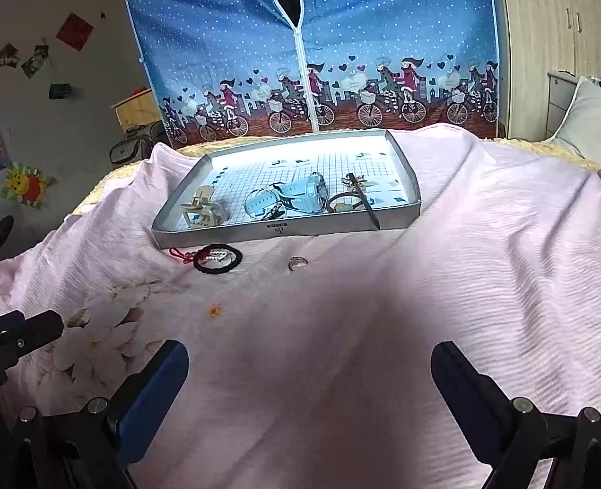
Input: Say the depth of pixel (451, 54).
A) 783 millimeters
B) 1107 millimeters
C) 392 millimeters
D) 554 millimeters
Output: A
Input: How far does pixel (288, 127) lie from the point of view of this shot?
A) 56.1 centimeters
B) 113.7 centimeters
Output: B
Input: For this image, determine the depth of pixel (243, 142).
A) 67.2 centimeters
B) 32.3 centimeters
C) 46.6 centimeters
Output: A
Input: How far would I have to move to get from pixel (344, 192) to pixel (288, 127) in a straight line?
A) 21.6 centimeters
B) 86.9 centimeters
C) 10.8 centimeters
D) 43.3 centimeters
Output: B
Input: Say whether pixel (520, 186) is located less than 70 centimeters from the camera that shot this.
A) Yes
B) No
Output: A
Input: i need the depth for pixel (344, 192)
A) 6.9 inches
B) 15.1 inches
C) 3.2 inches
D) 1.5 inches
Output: B
